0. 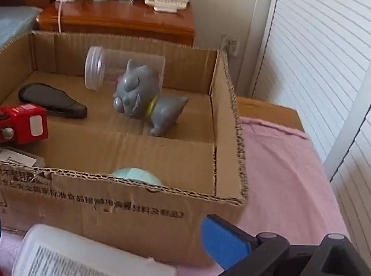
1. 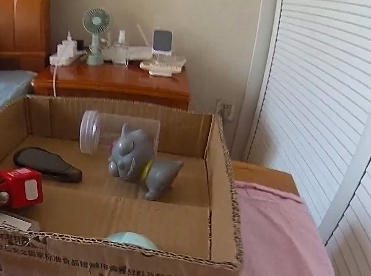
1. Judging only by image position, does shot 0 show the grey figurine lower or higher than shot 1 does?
Higher
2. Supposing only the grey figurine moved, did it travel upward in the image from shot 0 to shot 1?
No
